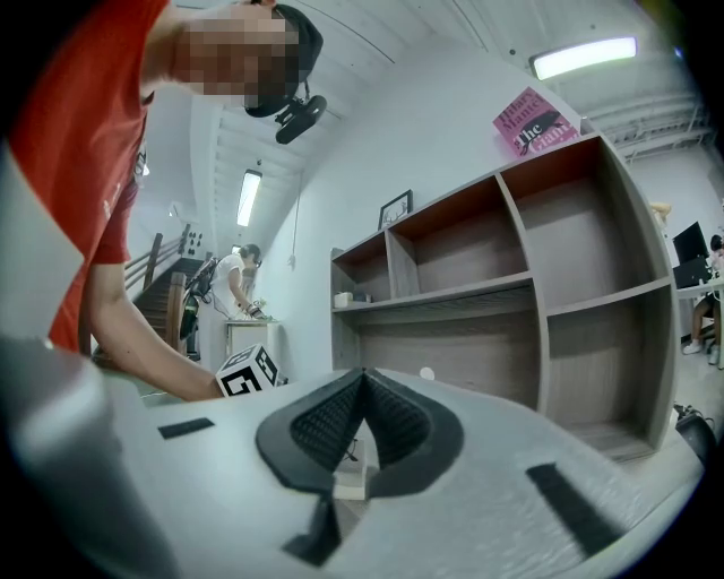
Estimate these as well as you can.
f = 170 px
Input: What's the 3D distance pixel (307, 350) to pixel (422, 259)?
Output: 101.5 cm.
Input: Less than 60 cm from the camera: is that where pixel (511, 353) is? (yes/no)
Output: Yes.
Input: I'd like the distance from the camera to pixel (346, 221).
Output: 90.5 cm.
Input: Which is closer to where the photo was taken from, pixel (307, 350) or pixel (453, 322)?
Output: Pixel (453, 322).
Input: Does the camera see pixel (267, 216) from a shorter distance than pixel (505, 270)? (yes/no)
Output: No.
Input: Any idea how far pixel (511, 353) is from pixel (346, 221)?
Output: 90.2 cm.
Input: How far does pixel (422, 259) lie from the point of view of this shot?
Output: 51.7 cm.
